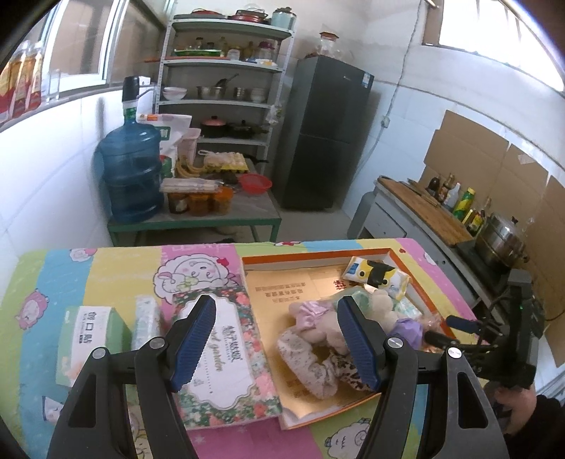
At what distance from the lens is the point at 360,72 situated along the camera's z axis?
129.1 centimetres

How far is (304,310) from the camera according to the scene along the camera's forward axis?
0.24 m

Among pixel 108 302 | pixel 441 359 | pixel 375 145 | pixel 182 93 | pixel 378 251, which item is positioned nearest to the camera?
pixel 441 359

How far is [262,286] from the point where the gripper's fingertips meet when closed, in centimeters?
18.0

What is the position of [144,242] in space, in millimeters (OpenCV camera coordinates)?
(-944, 4, 1329)

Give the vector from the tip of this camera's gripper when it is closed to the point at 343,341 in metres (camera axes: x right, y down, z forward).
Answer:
(0.064, 0.064, 0.064)

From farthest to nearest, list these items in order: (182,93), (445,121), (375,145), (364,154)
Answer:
1. (364,154)
2. (375,145)
3. (182,93)
4. (445,121)

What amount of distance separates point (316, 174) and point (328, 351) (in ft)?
6.18

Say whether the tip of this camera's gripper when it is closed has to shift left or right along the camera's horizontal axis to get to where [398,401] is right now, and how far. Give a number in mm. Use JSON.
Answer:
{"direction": "right", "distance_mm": 36}

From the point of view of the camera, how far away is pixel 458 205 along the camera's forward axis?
1.03 m

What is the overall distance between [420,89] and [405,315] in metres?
1.86

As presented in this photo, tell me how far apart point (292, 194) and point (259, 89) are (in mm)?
1066

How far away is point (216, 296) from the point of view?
0.21 meters

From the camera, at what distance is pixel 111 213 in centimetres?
77.1

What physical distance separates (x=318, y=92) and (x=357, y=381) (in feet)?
5.99

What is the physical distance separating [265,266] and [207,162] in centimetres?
111.0

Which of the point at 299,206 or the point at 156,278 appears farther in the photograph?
the point at 299,206

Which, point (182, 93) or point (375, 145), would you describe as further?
point (375, 145)

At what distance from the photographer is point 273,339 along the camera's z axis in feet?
0.80

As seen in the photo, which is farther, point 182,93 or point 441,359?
point 182,93

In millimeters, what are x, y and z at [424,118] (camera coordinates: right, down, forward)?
(1120, -949, 1189)

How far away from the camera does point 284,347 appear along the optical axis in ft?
0.71

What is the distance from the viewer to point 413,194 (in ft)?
3.52

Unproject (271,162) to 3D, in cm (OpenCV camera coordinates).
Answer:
(-8.2, -83.3, 219.1)

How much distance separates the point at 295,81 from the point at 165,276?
6.727 ft

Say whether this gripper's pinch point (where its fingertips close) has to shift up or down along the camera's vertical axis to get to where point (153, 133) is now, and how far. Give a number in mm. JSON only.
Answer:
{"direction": "up", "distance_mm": 448}

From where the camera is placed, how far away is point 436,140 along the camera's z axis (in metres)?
1.14
